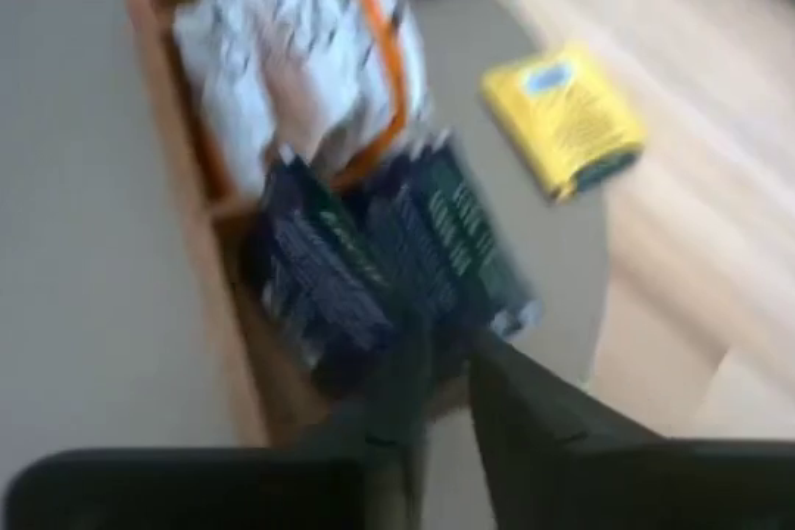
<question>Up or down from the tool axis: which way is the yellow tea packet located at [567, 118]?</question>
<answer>up</answer>
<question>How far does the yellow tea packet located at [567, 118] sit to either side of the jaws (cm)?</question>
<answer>right: 7.0 cm</answer>
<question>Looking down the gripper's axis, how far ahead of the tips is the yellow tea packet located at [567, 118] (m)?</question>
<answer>around 0.158 m</answer>
